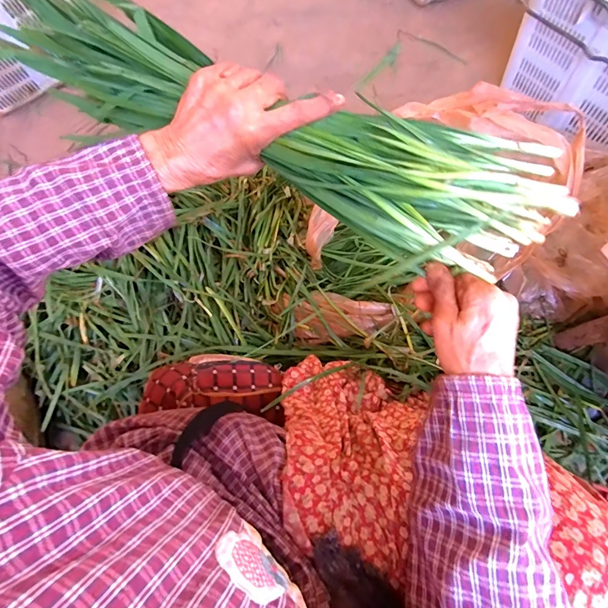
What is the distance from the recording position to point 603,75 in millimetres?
733

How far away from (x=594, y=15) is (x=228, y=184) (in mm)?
863

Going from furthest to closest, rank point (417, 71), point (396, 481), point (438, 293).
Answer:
point (417, 71)
point (396, 481)
point (438, 293)

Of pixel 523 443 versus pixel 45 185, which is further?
pixel 45 185

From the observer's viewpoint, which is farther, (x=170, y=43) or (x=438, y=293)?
(x=170, y=43)

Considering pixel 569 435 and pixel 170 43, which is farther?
pixel 569 435

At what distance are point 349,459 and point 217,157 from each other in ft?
1.02

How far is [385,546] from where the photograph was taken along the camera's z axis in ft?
1.03

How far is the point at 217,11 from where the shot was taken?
4.516 ft

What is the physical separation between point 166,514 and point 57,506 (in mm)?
68

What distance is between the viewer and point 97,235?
1.043 feet

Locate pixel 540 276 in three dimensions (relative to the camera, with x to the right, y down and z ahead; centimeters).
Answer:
(52.2, -6.1, 74.3)

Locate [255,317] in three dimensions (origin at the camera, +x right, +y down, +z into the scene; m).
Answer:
(-0.099, 0.026, 0.781)

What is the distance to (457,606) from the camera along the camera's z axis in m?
0.23

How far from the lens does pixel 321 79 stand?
1080mm

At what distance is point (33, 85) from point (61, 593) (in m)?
1.56

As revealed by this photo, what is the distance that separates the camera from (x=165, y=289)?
29.29 inches

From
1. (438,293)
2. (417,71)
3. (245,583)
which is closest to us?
(245,583)

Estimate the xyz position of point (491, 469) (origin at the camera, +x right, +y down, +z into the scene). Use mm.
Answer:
(125, 109, 233)

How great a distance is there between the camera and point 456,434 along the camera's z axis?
250mm

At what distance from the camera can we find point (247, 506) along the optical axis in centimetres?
35.0

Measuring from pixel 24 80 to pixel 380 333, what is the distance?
137.2cm

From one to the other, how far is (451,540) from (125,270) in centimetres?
68.2
